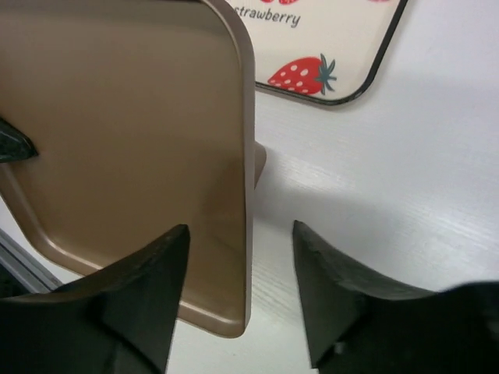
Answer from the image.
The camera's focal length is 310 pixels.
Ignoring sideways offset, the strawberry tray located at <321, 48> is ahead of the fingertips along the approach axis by 29.8 centimeters.
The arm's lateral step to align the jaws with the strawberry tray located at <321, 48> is 9.5 centimeters to the right.
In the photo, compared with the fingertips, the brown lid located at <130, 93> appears higher.
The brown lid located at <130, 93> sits 8.3 centimeters from the gripper's fingertips.
